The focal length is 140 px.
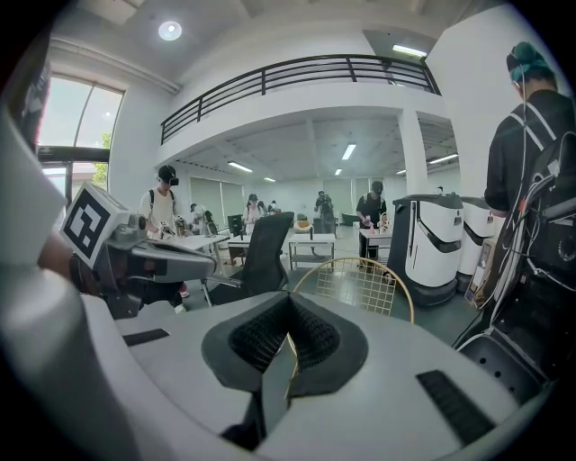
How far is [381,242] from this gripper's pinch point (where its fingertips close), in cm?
230.8

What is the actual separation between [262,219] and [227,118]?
2.379 metres

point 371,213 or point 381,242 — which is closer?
point 381,242

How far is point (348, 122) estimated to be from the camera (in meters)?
2.136

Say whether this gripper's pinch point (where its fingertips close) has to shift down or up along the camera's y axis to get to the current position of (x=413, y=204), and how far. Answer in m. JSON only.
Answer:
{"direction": "up", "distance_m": 0.279}

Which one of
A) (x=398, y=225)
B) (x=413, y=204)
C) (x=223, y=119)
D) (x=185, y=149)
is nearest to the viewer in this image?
(x=413, y=204)

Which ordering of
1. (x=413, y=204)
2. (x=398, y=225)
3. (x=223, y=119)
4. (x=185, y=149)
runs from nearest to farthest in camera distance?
1. (x=413, y=204)
2. (x=398, y=225)
3. (x=223, y=119)
4. (x=185, y=149)

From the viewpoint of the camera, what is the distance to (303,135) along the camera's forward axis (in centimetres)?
275.9

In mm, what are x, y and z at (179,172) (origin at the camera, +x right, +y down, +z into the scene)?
(-3402, -1725, 3381)

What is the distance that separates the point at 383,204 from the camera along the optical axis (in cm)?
213.7

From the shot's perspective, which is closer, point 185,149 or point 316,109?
point 316,109

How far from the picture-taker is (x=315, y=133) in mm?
2688

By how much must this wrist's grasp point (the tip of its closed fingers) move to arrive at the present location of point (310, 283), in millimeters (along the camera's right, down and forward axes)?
(297, 691, 1648)

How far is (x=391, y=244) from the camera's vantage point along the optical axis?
1.400 metres

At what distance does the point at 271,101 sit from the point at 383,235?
2.663 meters

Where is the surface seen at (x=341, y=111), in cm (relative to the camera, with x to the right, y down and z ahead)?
(74.5, -167.5, 153.0)

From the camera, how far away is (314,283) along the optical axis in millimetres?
1746

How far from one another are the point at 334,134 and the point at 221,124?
7.780 ft

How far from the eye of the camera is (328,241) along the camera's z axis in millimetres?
1906

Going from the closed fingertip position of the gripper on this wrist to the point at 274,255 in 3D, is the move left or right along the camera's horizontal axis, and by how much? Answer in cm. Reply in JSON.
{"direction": "left", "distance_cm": 9.7}

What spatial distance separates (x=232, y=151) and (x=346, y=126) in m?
2.748

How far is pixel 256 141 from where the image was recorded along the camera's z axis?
2945mm

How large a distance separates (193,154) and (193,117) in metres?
1.088

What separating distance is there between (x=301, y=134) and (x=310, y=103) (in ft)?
4.164

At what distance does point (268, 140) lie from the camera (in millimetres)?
2973

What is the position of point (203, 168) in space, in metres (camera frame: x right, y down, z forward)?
(-3.108, -2.155, 4.257)

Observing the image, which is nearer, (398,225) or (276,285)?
(276,285)
